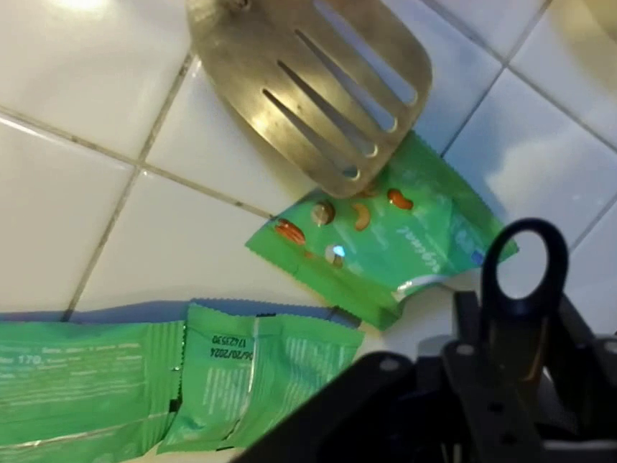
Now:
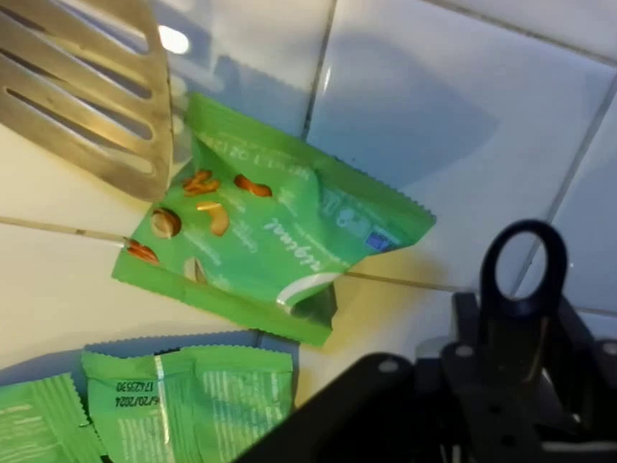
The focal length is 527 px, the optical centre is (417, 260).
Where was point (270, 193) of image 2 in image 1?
[410, 207]
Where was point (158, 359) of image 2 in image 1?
[257, 320]
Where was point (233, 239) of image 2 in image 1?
[370, 236]
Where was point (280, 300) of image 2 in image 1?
[400, 289]
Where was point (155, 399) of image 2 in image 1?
[247, 354]
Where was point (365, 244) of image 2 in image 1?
[470, 258]
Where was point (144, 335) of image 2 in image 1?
[243, 298]
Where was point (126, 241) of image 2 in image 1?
[273, 218]
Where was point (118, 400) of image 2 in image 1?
[213, 351]
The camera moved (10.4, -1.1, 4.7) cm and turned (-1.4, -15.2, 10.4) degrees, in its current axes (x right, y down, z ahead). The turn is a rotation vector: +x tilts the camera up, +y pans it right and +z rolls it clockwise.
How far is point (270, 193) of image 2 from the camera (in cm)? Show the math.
Same point in image 1: (410, 207)
Lens distortion: small
With the camera's turn undone = (410, 207) rotated by (1.4, 15.2, -10.4) degrees = (541, 181)
Disparity in x = 541 - 270 = 271 px
Pixels from centre = 541 - 417 = 124 px
Depth = (focal length × move right - pixels from centre × move ahead) / disparity = (527 × 10.4 - 124 × 4.7) / 271 = (5480.8 - 582.8) / 271 = 4898 / 271 = 18.1 cm
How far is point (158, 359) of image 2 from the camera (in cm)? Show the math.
Same point in image 1: (257, 320)
Lens distortion: small
With the camera's turn undone = (257, 320) rotated by (1.4, 15.2, -10.4) degrees = (413, 319)
Disparity in x = 413 - 158 = 255 px
Pixels from centre = 413 - 417 = -4 px
Depth = (focal length × move right - pixels from centre × move ahead) / disparity = (527 × 10.4 - (-4) × 4.7) / 255 = (5480.8 - (-18.8)) / 255 = 5499.6 / 255 = 21.6 cm
